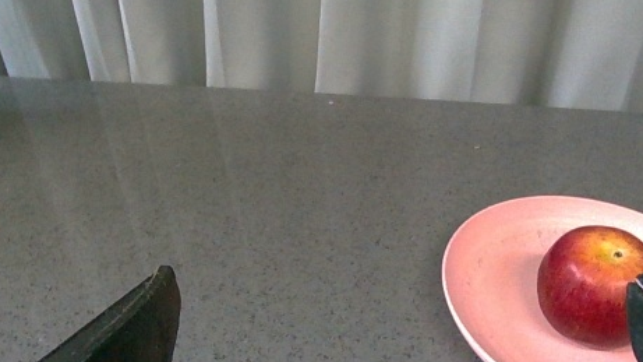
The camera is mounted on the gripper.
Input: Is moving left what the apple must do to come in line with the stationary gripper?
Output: Yes.
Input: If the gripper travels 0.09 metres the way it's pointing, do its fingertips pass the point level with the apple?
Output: No.
